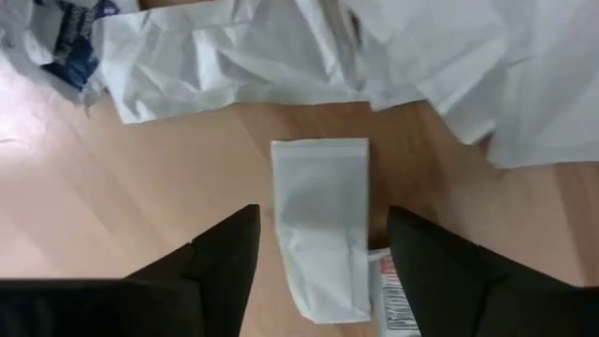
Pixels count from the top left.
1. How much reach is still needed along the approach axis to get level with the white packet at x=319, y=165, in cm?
0.9 centimetres.
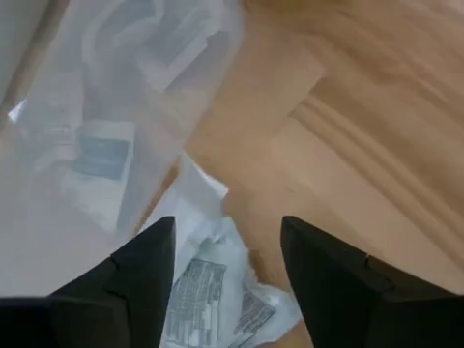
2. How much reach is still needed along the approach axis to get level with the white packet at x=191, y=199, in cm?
3.2 centimetres.
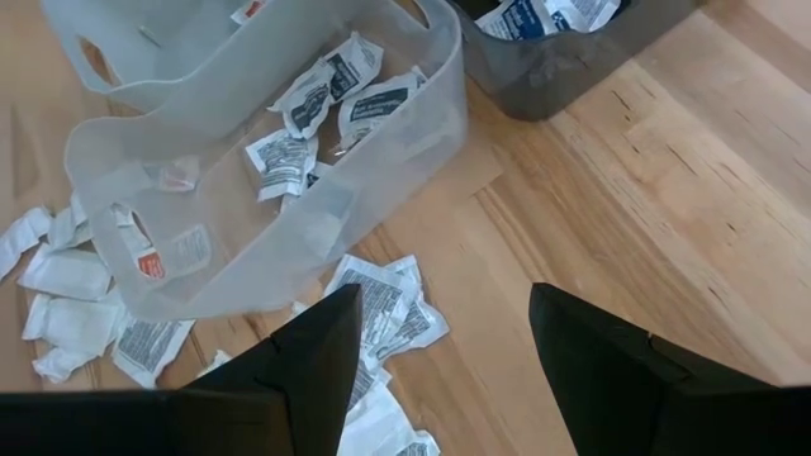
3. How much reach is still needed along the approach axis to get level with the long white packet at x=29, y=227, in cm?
21.3 centimetres.
